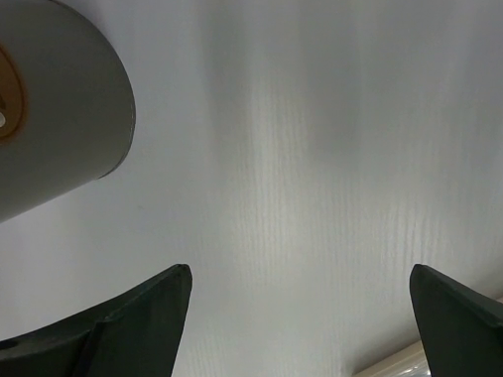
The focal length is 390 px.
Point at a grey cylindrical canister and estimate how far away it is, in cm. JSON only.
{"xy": [58, 99], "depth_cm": 17.2}
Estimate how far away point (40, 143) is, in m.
0.17
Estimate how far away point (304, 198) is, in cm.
22.2
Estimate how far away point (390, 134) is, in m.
0.20
